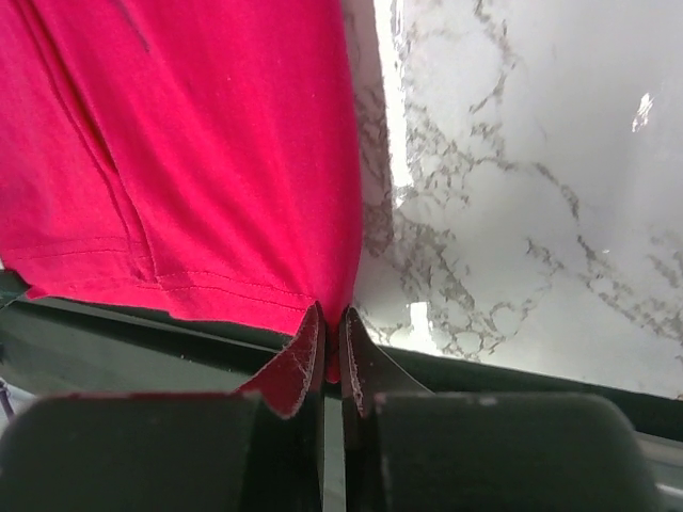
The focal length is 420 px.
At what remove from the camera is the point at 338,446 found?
0.201 m

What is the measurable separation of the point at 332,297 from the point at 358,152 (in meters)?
0.047

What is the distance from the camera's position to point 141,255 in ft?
0.596

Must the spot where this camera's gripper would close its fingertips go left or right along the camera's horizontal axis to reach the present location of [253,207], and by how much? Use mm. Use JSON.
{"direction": "left", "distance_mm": 27}

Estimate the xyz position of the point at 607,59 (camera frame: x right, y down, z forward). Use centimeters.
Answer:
(5.5, -4.0, 8.4)

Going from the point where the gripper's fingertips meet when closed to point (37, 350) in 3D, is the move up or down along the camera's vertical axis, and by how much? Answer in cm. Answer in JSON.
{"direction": "down", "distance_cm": 5.6}

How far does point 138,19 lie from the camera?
125mm

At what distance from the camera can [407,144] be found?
11.2 cm

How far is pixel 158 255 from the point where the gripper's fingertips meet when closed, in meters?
0.079

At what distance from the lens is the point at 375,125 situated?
0.373 feet

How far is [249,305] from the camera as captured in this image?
16.4 centimetres

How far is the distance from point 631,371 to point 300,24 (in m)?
0.130

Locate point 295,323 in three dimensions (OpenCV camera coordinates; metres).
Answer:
(-0.017, 0.025, 0.158)

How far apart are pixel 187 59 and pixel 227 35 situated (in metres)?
0.018

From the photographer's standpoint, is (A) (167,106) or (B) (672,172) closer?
(B) (672,172)

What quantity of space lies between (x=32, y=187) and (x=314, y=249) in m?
0.158

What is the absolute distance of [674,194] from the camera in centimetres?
9.1

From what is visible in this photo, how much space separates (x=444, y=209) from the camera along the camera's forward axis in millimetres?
117

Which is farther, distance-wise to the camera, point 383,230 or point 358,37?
point 383,230

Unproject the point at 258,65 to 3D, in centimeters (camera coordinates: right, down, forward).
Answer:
(-2.2, -5.2, 11.2)

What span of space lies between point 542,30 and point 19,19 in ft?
0.556

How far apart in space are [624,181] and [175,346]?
0.225 m

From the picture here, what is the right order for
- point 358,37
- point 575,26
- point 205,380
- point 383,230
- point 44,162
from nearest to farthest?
point 575,26 < point 358,37 < point 383,230 < point 44,162 < point 205,380

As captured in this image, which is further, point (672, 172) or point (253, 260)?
point (253, 260)

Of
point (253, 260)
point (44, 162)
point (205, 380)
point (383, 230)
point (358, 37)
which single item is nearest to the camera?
point (358, 37)

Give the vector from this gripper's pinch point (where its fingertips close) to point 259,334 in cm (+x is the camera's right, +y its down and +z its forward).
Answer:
(-3.7, 1.7, 5.5)

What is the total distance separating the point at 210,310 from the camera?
0.174 metres
